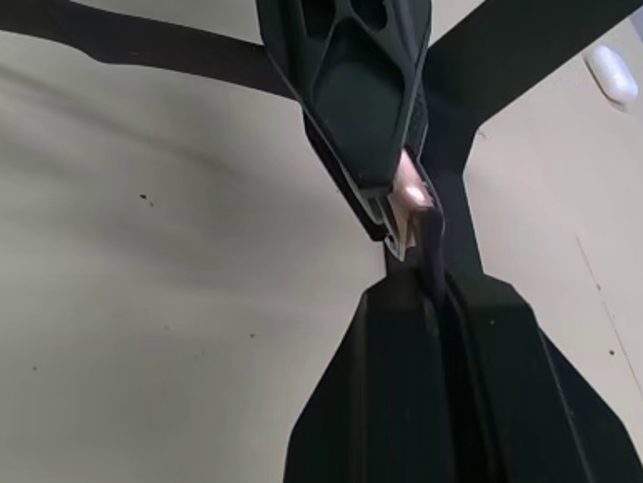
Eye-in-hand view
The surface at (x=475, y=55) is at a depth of 9.9 inches.
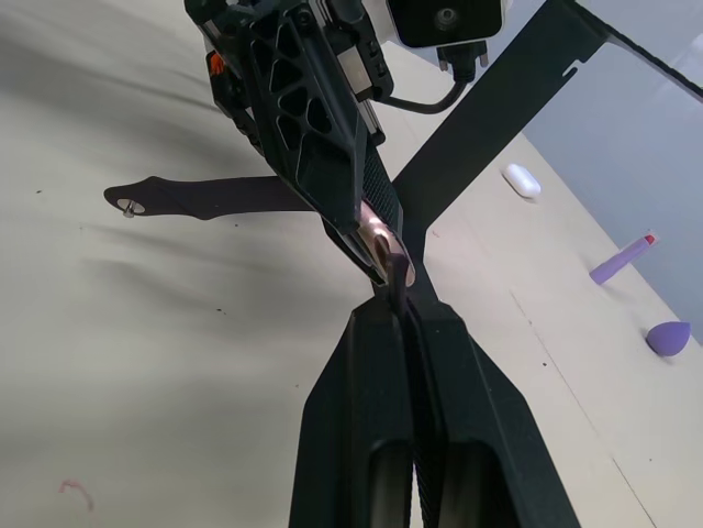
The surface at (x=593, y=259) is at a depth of 20.9 inches.
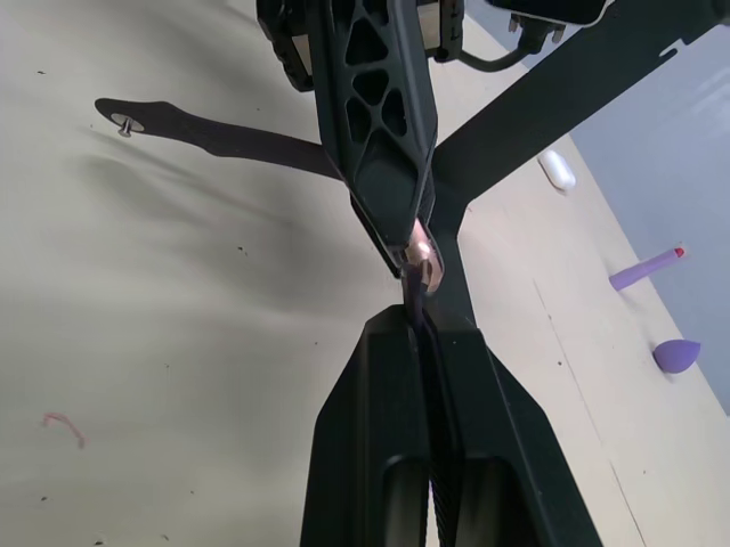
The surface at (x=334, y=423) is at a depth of 2.6 inches.
